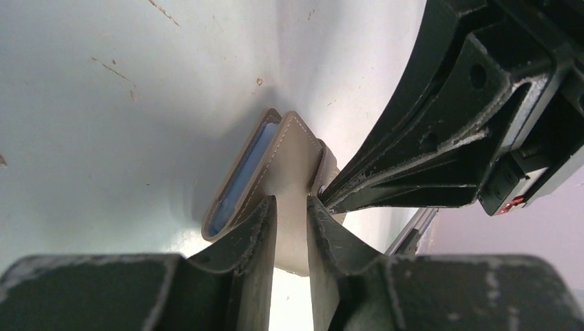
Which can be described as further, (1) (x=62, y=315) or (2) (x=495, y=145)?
(2) (x=495, y=145)

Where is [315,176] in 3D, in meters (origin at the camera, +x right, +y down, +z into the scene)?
(0.013, 0.006, 0.176)

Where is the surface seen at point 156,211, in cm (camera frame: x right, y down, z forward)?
(-5.7, 1.9, 12.3)

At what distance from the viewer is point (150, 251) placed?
12.4 cm

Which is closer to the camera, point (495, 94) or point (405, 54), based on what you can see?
point (495, 94)

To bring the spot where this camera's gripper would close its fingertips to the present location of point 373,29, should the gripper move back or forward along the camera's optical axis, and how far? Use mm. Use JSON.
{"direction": "forward", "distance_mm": 95}

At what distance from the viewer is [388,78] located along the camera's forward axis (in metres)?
0.289

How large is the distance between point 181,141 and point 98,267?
98mm

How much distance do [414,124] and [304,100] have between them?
8.1cm

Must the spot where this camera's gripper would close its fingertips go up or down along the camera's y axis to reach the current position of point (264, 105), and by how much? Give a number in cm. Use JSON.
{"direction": "up", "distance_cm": 5.1}

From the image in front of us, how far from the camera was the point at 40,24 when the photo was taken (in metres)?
0.082

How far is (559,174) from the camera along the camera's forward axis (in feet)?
0.370

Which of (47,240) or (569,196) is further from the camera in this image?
(569,196)

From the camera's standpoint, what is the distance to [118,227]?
11.2cm

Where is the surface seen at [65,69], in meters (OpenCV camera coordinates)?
(-0.069, -0.029, 0.089)

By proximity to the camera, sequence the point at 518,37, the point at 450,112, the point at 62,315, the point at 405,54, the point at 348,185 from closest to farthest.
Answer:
the point at 62,315, the point at 518,37, the point at 450,112, the point at 348,185, the point at 405,54

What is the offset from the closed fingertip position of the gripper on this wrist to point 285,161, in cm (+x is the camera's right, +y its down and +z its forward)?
(-0.3, -2.1, 0.2)

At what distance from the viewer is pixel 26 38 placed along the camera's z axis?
8.1 centimetres

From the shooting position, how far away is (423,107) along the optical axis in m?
0.122

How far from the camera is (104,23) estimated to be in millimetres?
94

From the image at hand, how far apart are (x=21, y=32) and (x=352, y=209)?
0.514 feet

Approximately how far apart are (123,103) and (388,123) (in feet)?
0.360

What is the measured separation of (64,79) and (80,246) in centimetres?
5.6

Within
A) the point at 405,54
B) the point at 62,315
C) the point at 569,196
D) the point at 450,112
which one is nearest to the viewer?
the point at 62,315

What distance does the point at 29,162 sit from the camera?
0.283 ft

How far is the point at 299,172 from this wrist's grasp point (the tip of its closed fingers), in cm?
2.1
